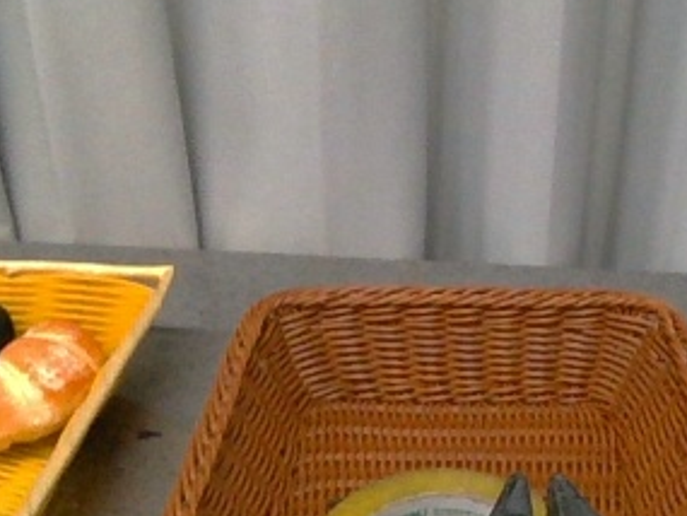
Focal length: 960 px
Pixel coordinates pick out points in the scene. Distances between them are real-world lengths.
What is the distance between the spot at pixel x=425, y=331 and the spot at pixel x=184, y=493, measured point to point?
18.2 cm
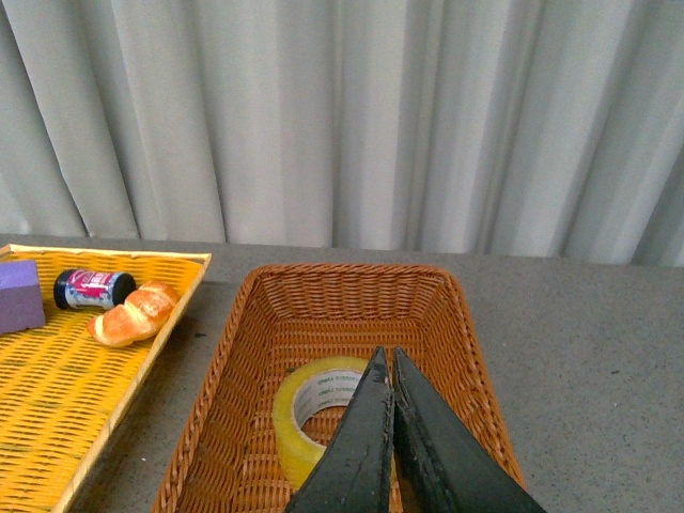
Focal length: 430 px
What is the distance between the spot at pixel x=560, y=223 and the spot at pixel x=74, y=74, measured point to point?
71.2 cm
